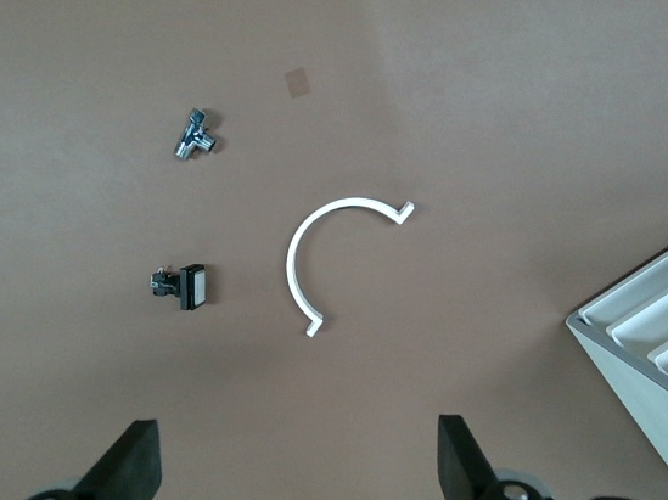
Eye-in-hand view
point (191,489) observed depth - 0.622 meters
point (500,23)/point (177,477) closer to camera - point (500,23)
farther item, point (560,124) vs point (65,473) - point (65,473)
